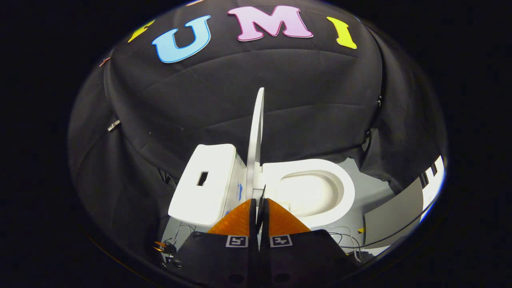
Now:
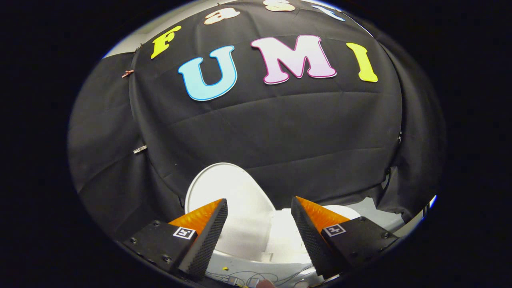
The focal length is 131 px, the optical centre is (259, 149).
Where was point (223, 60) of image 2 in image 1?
[198, 27]
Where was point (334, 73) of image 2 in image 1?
[311, 35]
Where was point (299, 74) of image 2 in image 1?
[274, 33]
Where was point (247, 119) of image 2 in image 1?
[219, 74]
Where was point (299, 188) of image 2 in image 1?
[280, 142]
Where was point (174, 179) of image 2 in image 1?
[150, 149]
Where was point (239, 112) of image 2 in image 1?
[210, 68]
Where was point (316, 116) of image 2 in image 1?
[291, 70]
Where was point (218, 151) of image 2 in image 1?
[191, 109]
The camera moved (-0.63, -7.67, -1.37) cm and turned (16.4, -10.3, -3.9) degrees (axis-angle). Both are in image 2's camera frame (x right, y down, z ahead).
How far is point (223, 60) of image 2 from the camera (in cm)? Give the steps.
Same point in image 1: (198, 27)
Lens distortion: too large to triangulate
Depth by eye ≈ 46.8 cm
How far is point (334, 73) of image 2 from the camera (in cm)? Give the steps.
Same point in image 1: (311, 35)
Lens distortion: too large to triangulate
Depth by eye ≈ 43.8 cm
